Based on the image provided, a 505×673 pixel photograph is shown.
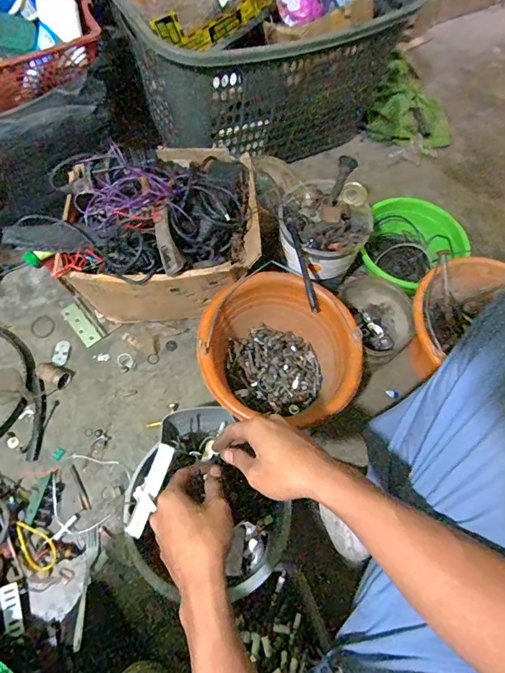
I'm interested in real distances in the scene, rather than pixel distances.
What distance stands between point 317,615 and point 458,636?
0.319 meters

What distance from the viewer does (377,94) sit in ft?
3.273

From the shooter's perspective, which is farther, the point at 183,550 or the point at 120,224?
the point at 120,224

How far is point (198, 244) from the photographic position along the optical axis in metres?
0.640

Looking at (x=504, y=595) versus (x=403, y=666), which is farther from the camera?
(x=403, y=666)

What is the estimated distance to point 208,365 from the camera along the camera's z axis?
2.078ft

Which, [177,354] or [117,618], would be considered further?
[177,354]

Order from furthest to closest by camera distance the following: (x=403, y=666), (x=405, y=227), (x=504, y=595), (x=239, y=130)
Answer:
(x=405, y=227) → (x=239, y=130) → (x=403, y=666) → (x=504, y=595)

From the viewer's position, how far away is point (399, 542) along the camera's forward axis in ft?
1.191

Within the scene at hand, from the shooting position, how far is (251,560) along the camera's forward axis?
612mm

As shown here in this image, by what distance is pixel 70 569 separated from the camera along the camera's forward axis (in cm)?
65.7

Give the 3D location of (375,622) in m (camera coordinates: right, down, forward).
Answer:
(0.121, 0.281, 0.419)

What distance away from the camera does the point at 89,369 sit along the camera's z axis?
2.550ft

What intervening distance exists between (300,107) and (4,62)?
51.8cm

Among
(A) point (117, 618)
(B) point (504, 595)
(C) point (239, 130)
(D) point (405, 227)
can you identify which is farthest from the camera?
(D) point (405, 227)

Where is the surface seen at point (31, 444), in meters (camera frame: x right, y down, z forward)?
(-0.376, 0.183, 0.727)

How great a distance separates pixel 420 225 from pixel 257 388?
0.508 m

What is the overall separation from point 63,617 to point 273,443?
0.466 metres

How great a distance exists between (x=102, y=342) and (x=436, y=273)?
0.619 meters

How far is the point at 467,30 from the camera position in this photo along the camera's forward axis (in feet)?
3.499

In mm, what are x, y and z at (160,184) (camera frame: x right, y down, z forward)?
(-134, -221, 621)

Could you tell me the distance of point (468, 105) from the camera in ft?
3.786

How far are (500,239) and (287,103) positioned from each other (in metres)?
0.567
